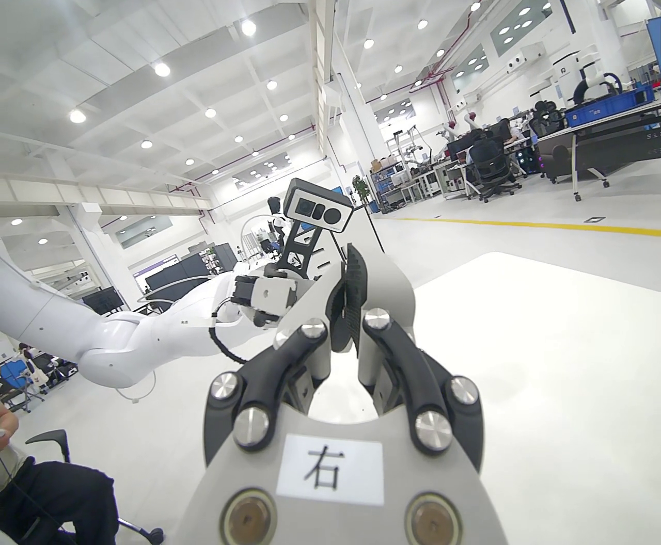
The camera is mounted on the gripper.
Operator: What's the camera's distance to the spot at pixel (x=249, y=172), in centimeters?
Robot: 600 cm
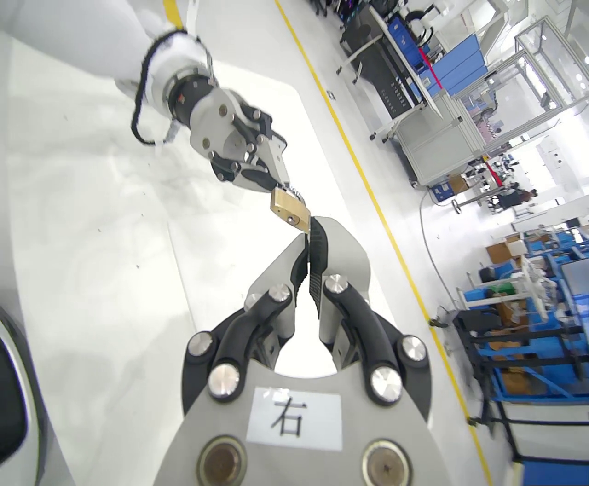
Operator: What's the camera's distance to the spot at pixel (x=514, y=215), in centimeters?
Robot: 466 cm
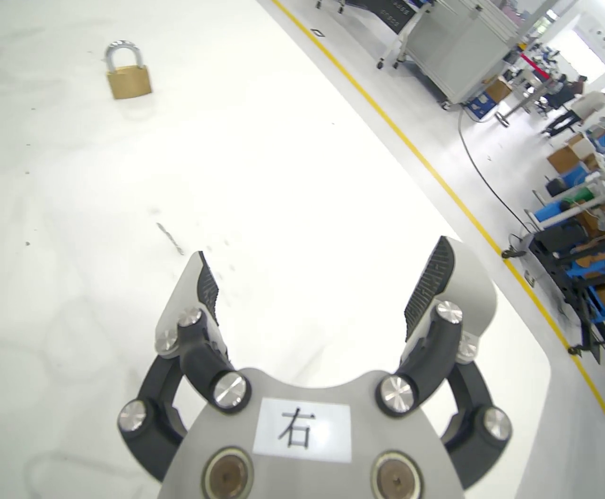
Operator: What's the camera's distance to the spot at pixel (x=444, y=199), in centimeters?
Robot: 154 cm
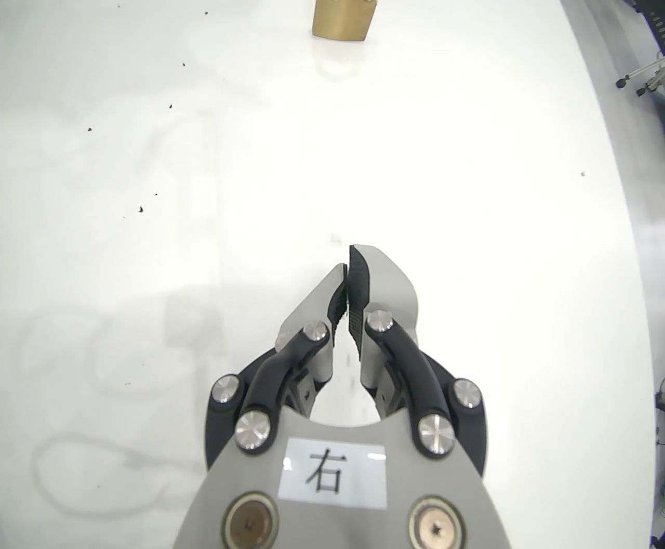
Operator: What's the camera's distance to the spot at pixel (x=405, y=159), in centimeters?
Robot: 19 cm
